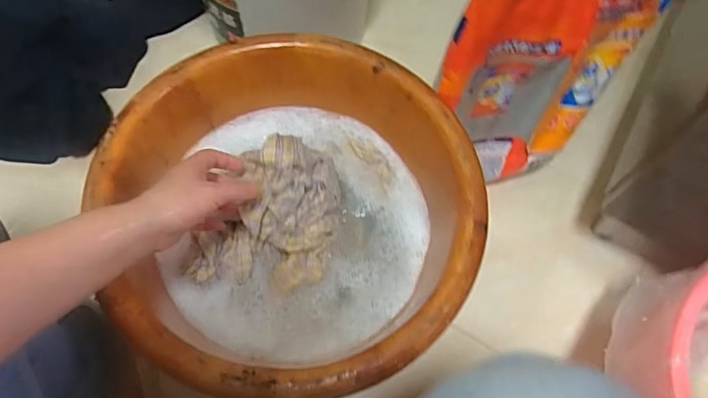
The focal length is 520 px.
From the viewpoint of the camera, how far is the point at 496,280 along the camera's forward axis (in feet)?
2.48

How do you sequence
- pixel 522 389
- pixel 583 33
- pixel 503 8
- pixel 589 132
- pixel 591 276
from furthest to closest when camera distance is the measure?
pixel 589 132 → pixel 591 276 → pixel 583 33 → pixel 503 8 → pixel 522 389

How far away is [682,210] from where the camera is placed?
58.9 cm

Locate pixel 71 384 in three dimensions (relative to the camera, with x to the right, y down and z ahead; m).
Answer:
(-0.289, 0.190, 0.535)

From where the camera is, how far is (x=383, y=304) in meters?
0.58

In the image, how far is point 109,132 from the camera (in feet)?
1.73

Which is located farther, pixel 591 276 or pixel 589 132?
pixel 589 132

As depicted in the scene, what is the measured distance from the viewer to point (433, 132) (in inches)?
22.18

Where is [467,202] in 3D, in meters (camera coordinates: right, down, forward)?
(0.113, 0.004, 0.519)

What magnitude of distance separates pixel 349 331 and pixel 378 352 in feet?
0.38

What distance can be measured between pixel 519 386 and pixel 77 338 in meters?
0.46

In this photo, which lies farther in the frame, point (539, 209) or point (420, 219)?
point (539, 209)

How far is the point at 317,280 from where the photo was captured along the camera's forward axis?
591mm

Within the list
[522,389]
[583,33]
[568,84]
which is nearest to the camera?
[522,389]

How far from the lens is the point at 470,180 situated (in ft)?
1.73

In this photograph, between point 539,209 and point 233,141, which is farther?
point 539,209

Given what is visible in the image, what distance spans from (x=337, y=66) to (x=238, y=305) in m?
0.29

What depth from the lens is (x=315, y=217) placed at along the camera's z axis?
576 millimetres

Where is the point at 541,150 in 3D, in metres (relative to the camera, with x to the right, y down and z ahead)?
(0.264, -0.069, 0.734)

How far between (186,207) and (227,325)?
0.19 meters

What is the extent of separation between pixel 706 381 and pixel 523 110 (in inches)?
14.28

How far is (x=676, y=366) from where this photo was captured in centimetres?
46.0

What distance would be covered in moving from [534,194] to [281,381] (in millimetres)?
516
